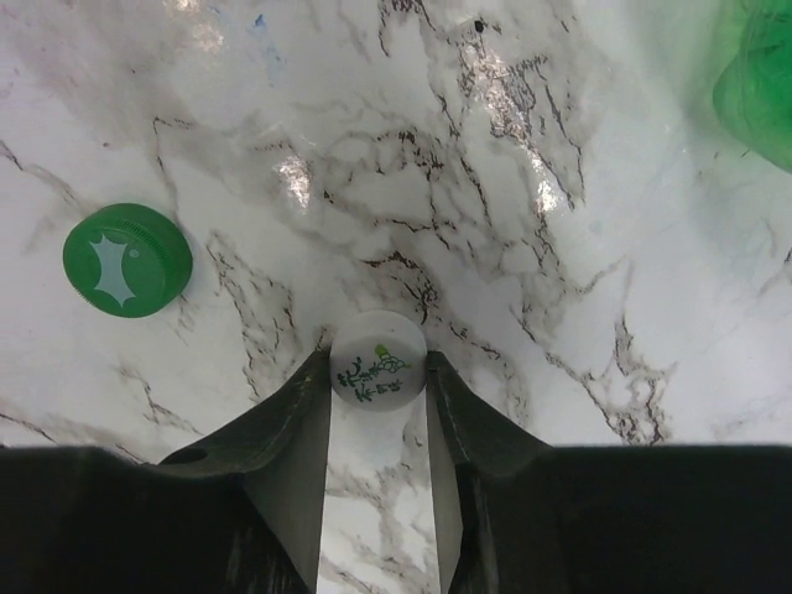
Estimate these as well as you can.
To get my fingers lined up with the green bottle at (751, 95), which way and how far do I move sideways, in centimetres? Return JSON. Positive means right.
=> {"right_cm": 8.2}
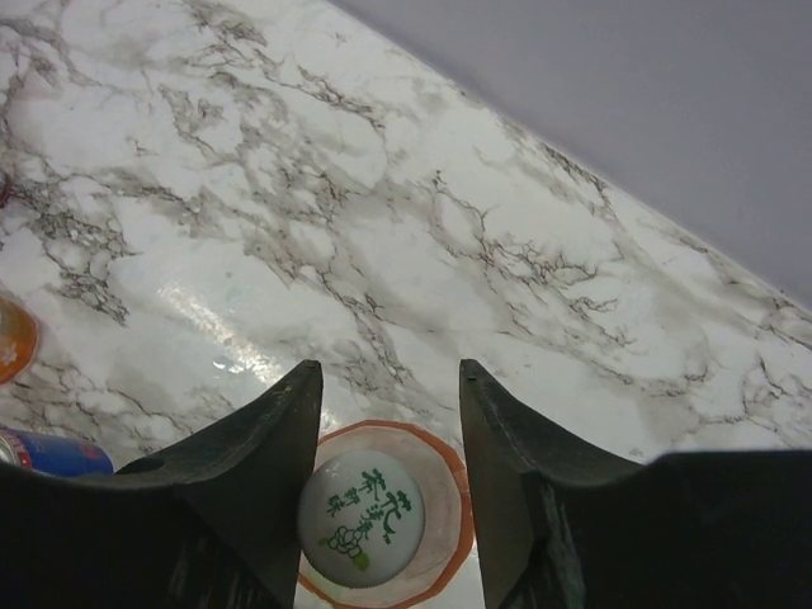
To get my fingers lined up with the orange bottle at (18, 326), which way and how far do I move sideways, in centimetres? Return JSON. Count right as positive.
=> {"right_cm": -25.5}
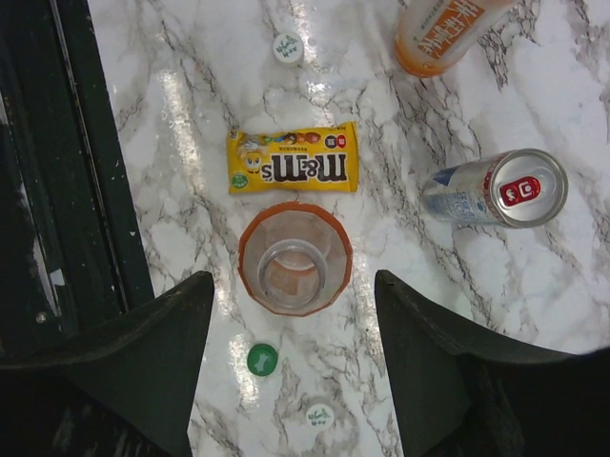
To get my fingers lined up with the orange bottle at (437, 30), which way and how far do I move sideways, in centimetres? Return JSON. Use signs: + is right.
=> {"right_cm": 10.3}
